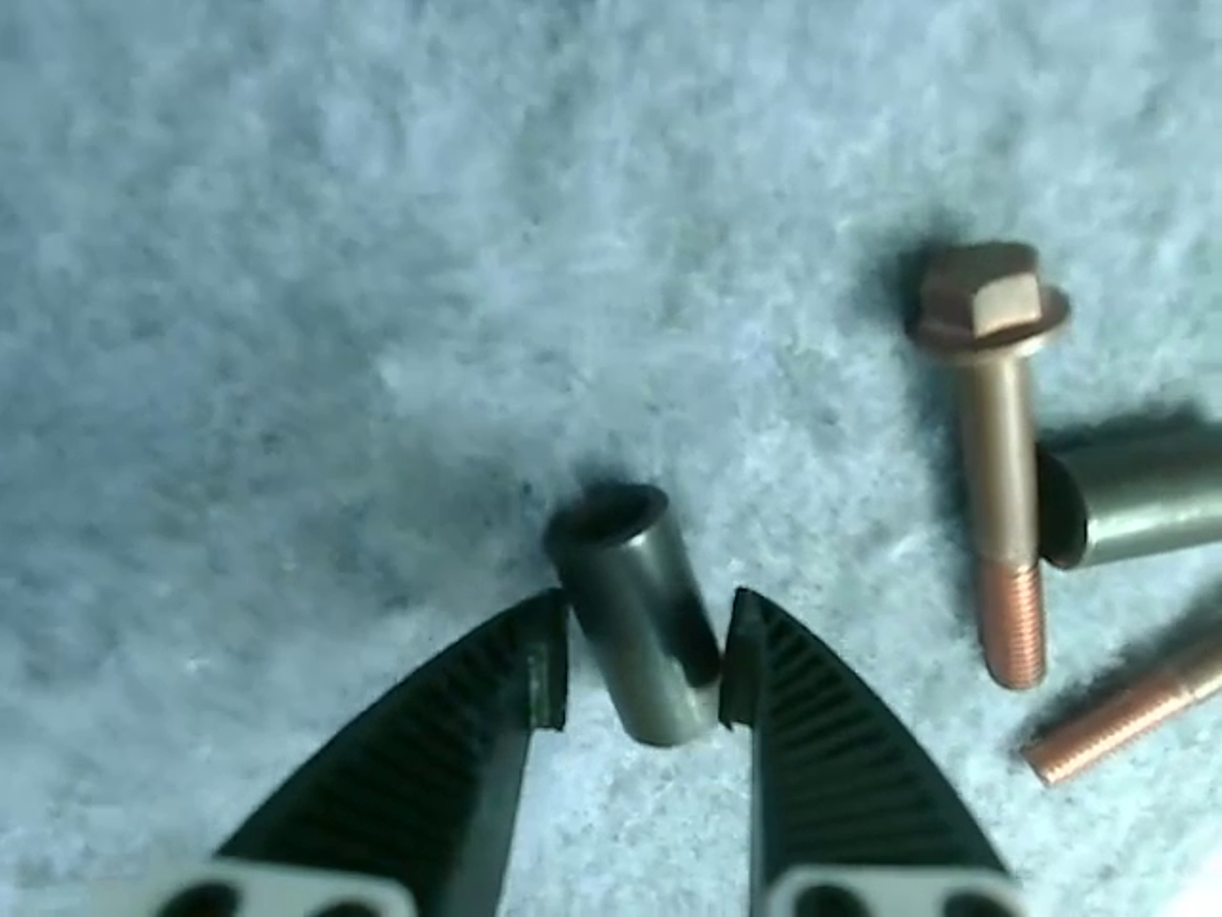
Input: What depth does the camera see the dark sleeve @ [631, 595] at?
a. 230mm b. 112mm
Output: b
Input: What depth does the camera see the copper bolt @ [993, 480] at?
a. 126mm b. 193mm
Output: a
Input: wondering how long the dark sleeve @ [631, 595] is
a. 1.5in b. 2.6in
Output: a
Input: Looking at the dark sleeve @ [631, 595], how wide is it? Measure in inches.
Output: 0.7in.
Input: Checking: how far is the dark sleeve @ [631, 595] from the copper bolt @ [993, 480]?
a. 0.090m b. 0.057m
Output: b
